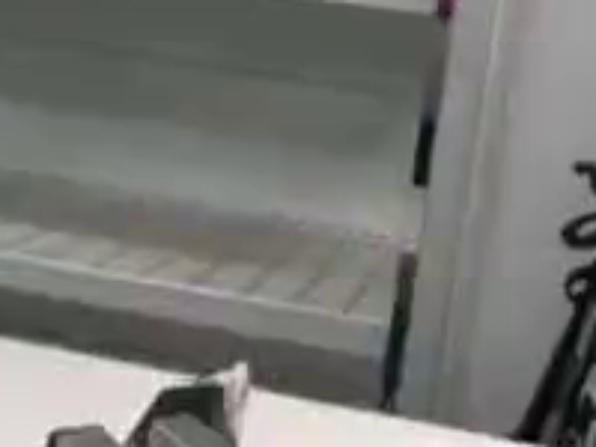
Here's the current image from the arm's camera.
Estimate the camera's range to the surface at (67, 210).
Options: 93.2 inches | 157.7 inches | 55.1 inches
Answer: 55.1 inches
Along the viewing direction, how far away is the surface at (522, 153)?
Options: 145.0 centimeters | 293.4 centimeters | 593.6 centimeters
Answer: 145.0 centimeters
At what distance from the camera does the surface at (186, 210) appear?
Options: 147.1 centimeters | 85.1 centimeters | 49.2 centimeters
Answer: 147.1 centimeters
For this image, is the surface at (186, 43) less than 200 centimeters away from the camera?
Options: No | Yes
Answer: Yes
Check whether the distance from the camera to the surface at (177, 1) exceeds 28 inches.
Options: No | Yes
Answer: Yes
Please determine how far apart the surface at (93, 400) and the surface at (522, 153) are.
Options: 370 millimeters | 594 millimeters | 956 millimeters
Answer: 956 millimeters
